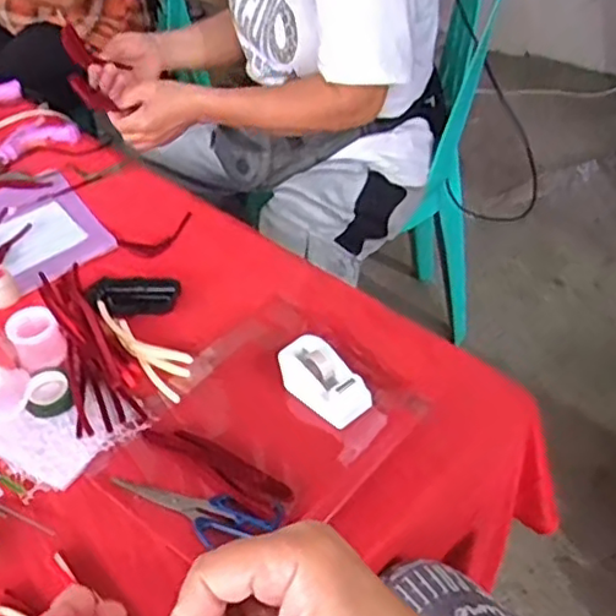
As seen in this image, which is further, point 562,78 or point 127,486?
point 562,78

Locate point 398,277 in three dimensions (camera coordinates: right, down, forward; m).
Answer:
(0.220, -0.072, 1.717)

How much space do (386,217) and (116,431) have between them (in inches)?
21.89

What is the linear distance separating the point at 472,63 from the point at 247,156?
15.02 inches

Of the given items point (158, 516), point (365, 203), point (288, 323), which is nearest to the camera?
point (158, 516)

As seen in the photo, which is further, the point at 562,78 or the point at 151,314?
the point at 562,78

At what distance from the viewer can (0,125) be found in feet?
4.142

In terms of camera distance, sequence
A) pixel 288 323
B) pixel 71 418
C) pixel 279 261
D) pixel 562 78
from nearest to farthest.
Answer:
1. pixel 71 418
2. pixel 288 323
3. pixel 279 261
4. pixel 562 78

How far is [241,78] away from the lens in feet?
3.902

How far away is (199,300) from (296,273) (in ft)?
0.420

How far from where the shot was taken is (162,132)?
99.8 centimetres

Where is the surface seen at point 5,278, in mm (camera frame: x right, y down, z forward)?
(-382, -35, 906)

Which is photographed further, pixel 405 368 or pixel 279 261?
pixel 279 261

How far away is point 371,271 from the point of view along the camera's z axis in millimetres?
1683

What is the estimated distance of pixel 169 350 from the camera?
79.6cm

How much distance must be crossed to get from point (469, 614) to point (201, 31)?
0.988 metres

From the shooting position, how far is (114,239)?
97.3cm

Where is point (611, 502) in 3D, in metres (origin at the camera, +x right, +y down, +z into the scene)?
(0.535, 0.342, 1.198)

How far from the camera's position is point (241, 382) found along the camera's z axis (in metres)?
0.803

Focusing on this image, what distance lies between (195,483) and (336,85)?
0.566 meters

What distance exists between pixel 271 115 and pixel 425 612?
0.682 metres

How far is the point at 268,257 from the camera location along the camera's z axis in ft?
3.083

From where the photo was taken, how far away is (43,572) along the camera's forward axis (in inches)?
24.61
